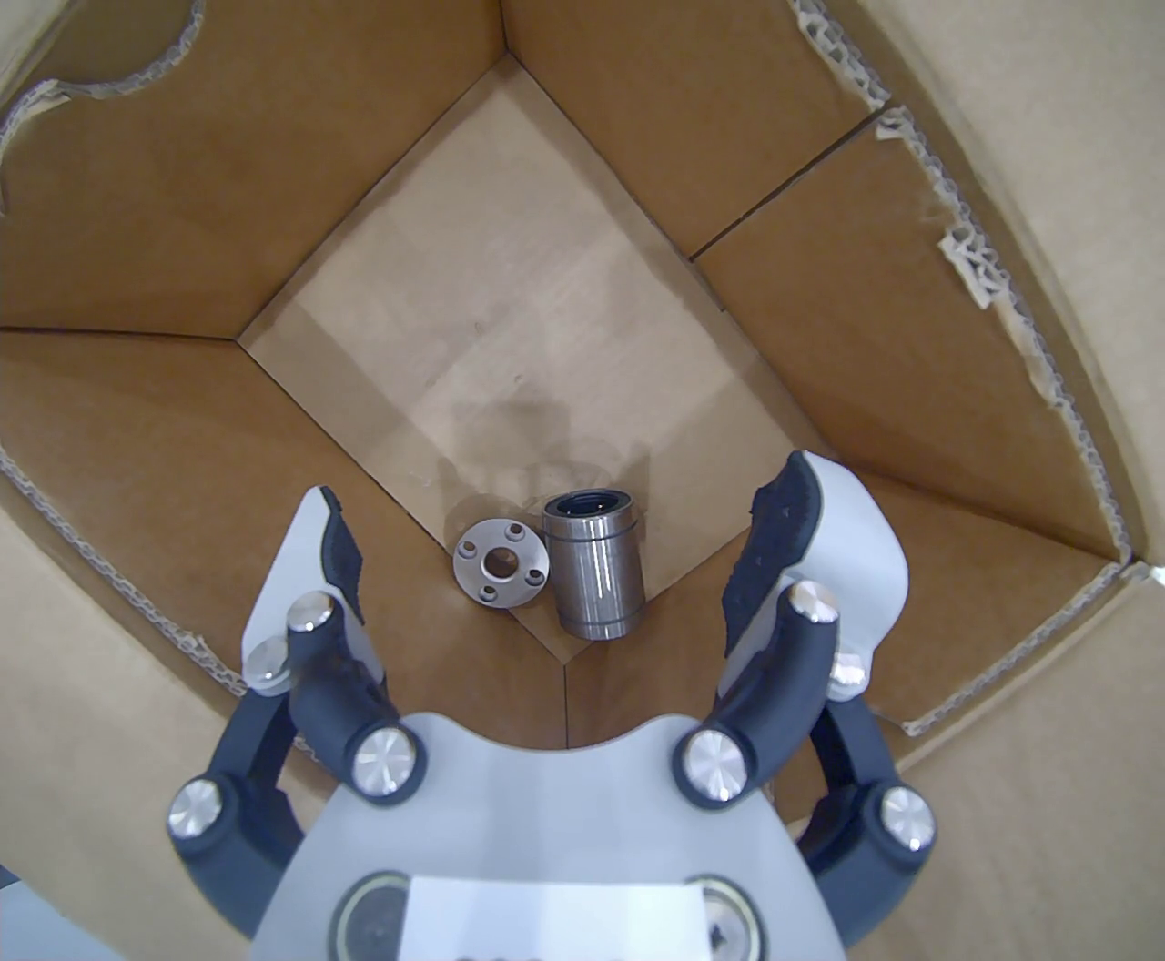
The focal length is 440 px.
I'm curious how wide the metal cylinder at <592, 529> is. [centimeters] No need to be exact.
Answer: 5
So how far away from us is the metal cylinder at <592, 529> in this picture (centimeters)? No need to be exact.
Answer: 22
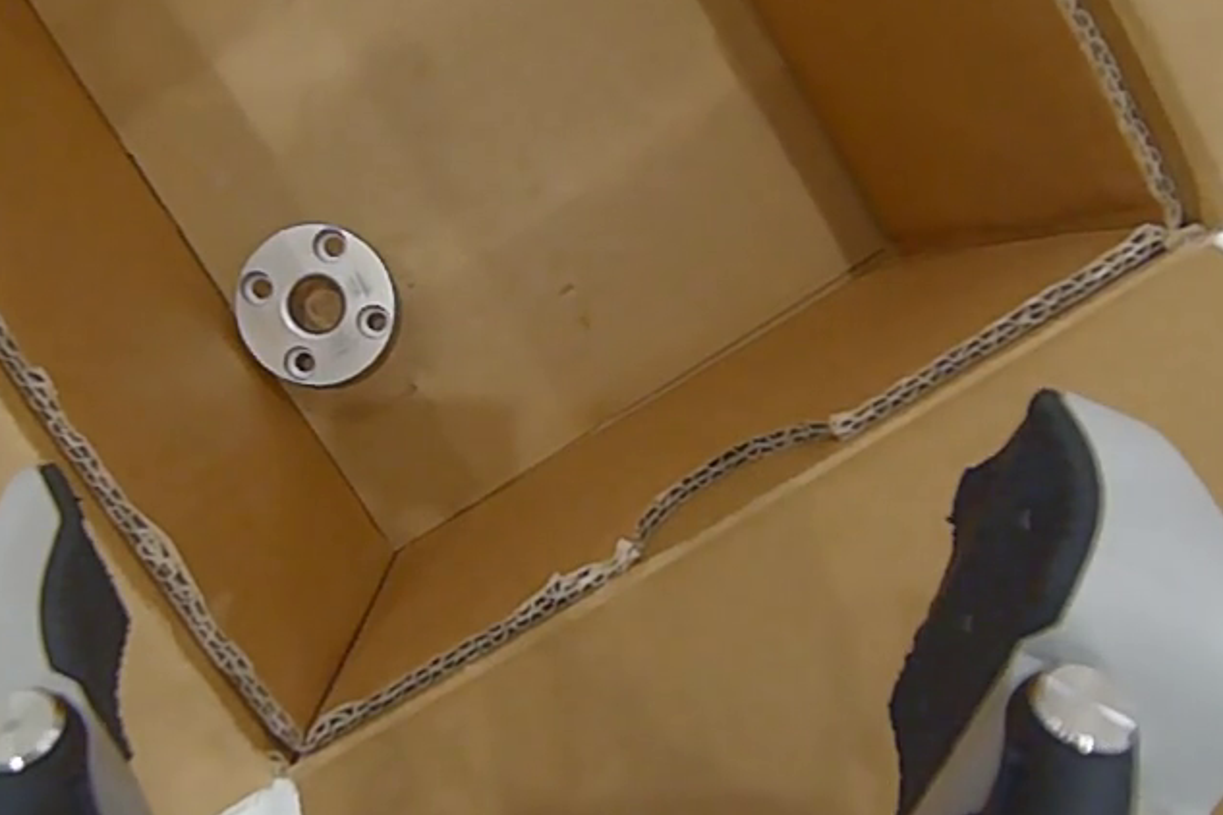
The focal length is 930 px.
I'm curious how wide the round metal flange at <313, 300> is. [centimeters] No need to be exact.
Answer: 6
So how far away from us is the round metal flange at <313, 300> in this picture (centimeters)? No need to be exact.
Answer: 33
